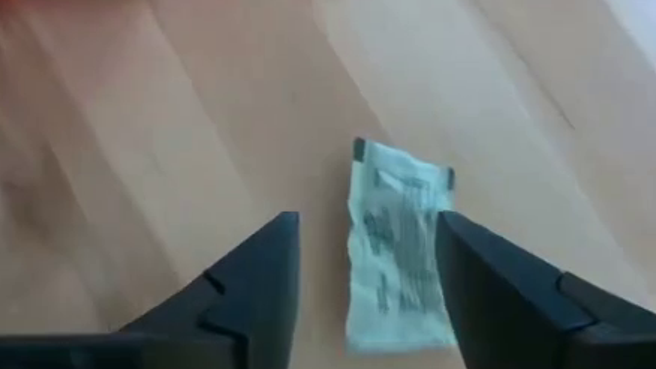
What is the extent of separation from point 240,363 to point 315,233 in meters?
0.078

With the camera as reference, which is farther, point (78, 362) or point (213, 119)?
point (213, 119)

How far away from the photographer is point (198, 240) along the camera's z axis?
0.461 feet

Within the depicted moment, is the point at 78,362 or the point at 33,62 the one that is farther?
the point at 33,62

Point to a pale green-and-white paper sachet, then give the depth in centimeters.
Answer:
[396,245], 13.4 centimeters

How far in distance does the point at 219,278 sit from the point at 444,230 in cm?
4.6

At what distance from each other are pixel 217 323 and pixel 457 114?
0.108m

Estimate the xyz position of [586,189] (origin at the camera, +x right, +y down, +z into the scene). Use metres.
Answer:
(0.078, 0.001, 0.146)

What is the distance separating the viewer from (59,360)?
36 mm

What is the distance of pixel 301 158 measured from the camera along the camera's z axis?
0.145 meters

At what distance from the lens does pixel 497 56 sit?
15.1cm

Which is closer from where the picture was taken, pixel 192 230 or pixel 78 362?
pixel 78 362

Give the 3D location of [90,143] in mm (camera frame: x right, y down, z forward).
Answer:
(-70, -12, 143)

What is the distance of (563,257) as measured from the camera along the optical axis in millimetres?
143

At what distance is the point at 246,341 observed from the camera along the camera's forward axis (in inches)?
2.60

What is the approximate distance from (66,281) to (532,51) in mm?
155

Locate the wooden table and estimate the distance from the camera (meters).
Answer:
(155, 188), 0.142 meters

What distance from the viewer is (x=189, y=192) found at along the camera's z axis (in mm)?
142

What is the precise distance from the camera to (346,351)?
0.137 metres
